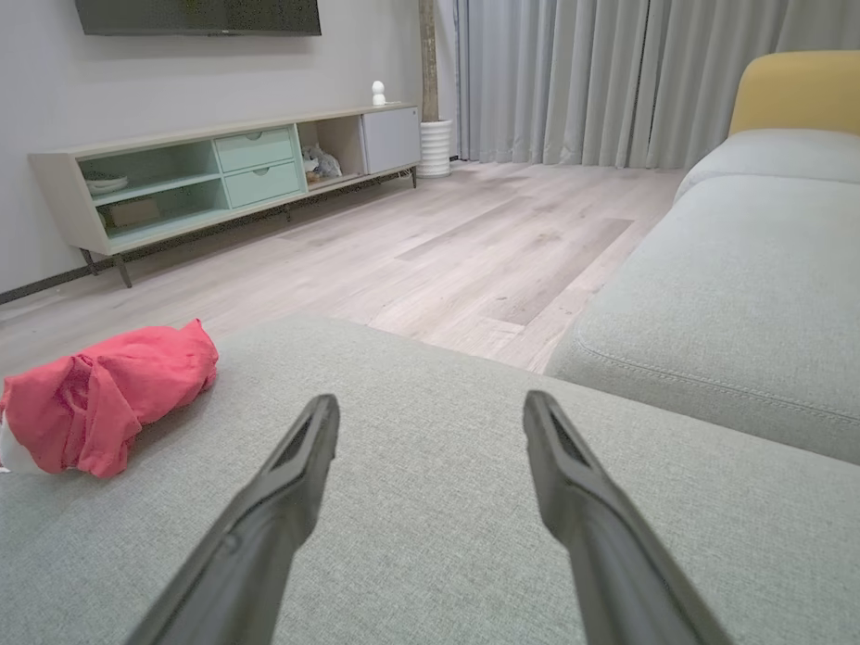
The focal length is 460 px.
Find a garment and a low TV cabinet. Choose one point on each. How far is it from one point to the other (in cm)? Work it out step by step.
Garment: at (99, 398), depth ≈ 33.8 cm
Low TV cabinet: at (228, 175), depth ≈ 199.3 cm
Gap in the image plane ≈ 107.9 cm
Depth gap = 199.3 − 33.8 = 165.5 cm
Distance = √(gap in the image plane² + depth gap²) = √(107.9² + 165.5²) = 197.6 cm
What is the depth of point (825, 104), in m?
1.976
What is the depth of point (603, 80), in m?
3.089
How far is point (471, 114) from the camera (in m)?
3.682
